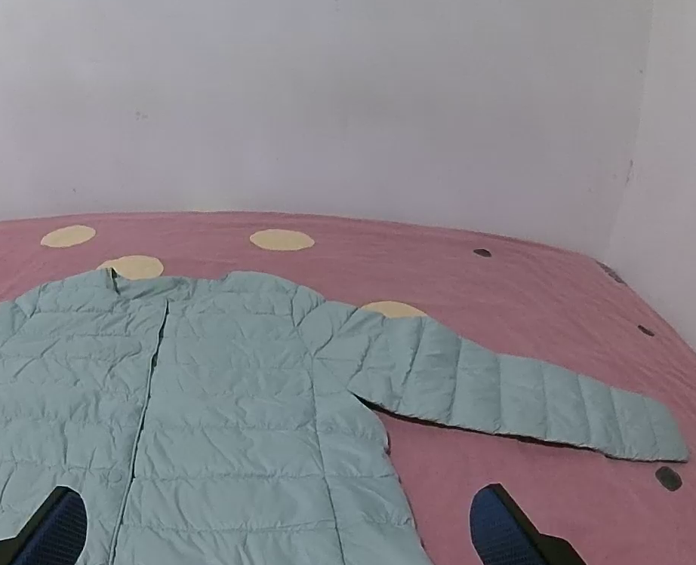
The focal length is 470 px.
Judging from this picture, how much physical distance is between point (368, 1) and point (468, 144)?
13.53 inches

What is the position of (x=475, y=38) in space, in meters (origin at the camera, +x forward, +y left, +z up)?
(0.813, -0.263, 0.487)

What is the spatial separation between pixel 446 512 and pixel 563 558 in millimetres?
281

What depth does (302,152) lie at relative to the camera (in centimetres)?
88.8

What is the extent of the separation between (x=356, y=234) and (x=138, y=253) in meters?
0.383

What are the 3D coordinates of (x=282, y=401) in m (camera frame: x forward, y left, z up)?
(0.402, 0.057, -0.105)

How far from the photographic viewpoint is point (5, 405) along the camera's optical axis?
32.8 cm

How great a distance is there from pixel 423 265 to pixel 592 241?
536 mm

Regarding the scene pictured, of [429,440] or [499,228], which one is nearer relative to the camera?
[429,440]

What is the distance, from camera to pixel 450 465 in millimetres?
372

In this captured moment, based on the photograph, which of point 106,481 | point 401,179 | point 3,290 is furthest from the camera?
point 401,179

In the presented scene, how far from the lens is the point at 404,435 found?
40.2 centimetres

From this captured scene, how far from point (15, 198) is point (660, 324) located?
1.345 metres

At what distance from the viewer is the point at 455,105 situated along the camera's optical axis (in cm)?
87.1

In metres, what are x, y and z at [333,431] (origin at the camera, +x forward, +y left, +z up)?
(0.374, 0.011, -0.123)

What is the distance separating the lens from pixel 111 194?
2.855ft

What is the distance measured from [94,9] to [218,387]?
2.603 ft

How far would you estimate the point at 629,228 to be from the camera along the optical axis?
0.943 m

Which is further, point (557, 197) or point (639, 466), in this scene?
point (557, 197)

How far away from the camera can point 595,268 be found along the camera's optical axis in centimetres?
94.0

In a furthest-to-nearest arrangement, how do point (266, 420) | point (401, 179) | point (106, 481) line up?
point (401, 179) > point (266, 420) > point (106, 481)

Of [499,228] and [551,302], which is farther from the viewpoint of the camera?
[499,228]

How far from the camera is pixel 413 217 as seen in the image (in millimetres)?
966
